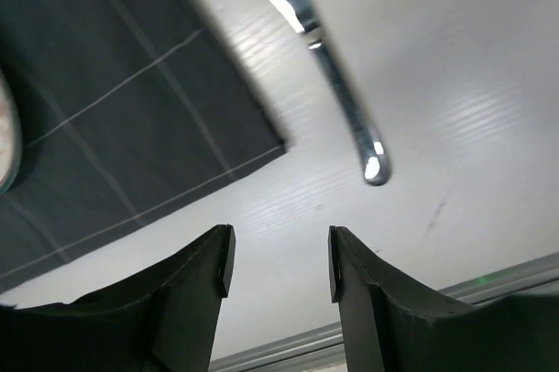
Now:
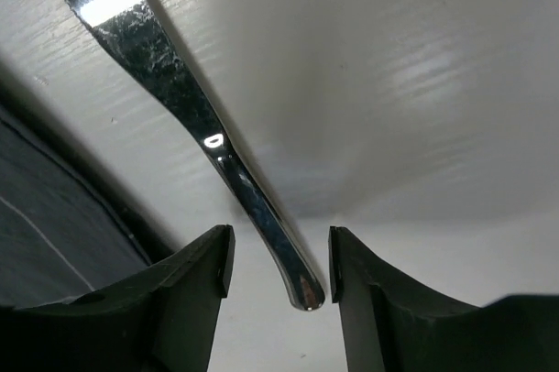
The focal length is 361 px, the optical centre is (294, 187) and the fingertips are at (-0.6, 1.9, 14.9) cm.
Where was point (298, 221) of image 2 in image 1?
[368, 96]
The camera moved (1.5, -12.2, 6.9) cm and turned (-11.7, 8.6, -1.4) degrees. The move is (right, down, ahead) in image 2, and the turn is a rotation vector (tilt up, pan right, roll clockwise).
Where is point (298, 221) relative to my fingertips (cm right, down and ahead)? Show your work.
Match in image 1: (368, 96)
Lens distortion: small
Without the rotation = (368, 96) rotated by (11.7, -8.6, 1.4) degrees = (319, 16)
Disparity in y = 16 - 221 = -205 px
Pixels from centre = 16 - 187 = -171 px
Depth = (focal length * move down - pixels from centre * move ahead) / disparity = (361 * (-12.2) - (-171) * 6.9) / (-205) = (-4404.2 - (-1179.9)) / (-205) = -3224.3 / (-205) = 15.7 cm
Right of the camera = (x - centre x) * depth / focal length = (298 - 294) * 15.7 / 361 = 0.2 cm
Down from the camera = (y - centre y) * depth / focal length = (221 - 187) * 15.7 / 361 = 1.5 cm
Offset = (right, down, depth) - fingertips = (0.2, 1.5, 15.7) - (-0.6, 1.9, 14.9) = (0.8, -0.4, 0.8) cm
Between the fingers? maybe
